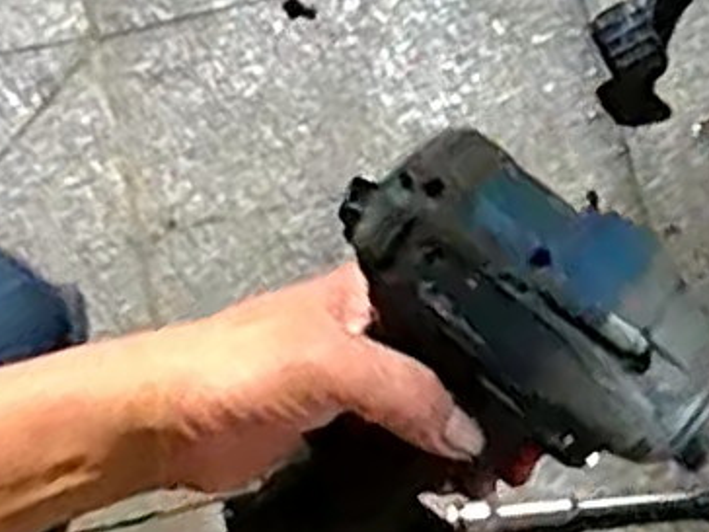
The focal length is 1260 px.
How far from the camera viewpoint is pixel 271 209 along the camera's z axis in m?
0.78

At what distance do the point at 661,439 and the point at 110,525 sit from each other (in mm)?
435

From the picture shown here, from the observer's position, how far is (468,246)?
1.274ft

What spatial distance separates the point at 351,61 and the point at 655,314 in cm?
44.5

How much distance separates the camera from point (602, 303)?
375mm

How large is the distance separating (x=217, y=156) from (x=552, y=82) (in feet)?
0.69

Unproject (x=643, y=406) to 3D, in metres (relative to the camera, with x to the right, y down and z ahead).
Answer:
(0.089, 0.043, 0.380)

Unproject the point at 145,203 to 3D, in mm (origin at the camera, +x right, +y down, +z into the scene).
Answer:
(-125, -38, 783)

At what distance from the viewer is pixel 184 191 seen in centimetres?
78.3

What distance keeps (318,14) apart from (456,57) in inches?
3.63

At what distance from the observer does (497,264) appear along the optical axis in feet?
1.26

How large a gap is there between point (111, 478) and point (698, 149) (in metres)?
0.45

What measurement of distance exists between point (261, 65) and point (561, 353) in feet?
1.50

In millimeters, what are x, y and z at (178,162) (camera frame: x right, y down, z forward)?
(-105, -63, 783)

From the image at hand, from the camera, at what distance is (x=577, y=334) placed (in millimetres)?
378

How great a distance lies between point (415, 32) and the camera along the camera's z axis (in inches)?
31.11

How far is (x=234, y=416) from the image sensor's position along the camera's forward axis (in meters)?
0.42

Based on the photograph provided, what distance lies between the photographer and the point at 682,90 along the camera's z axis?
76.0cm
